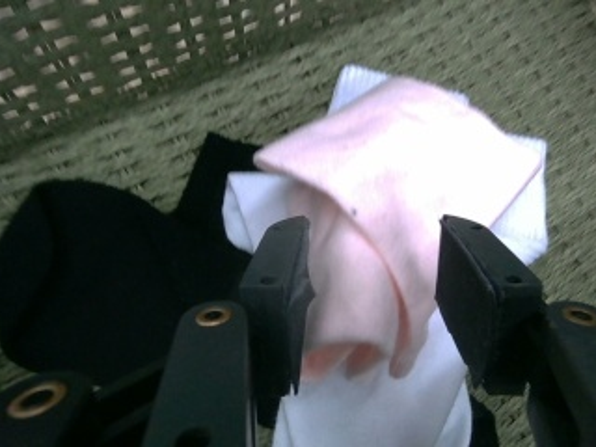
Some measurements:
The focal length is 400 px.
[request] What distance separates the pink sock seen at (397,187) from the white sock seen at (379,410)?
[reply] 3.2 inches
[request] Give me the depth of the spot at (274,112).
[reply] 8.4 inches
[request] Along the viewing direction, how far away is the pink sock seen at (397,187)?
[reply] 5.2 inches
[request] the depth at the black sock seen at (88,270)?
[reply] 6.9 inches
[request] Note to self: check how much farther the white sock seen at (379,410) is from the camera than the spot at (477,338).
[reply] 2.8 inches
